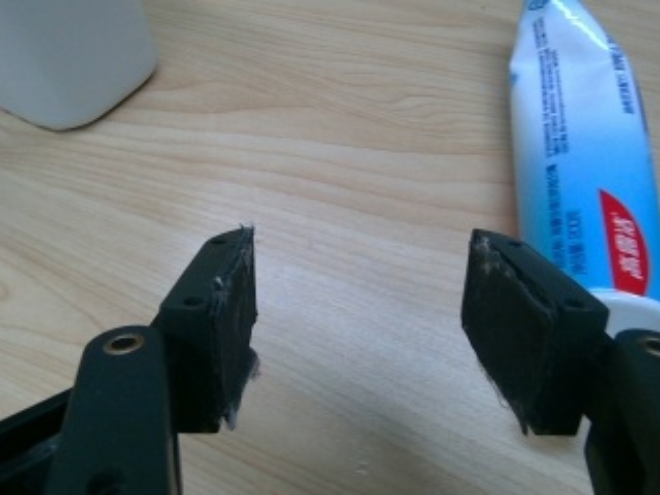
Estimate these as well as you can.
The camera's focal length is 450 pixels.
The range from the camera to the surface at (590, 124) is 15.6 centimetres.
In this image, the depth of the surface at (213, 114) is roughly 20.9 centimetres.
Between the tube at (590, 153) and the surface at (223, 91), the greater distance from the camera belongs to the surface at (223, 91).
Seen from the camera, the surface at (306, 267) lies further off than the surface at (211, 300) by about 9.0 centimetres.
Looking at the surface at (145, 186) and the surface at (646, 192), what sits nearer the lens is the surface at (646, 192).
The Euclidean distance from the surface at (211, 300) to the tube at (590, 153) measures 13.5 centimetres.
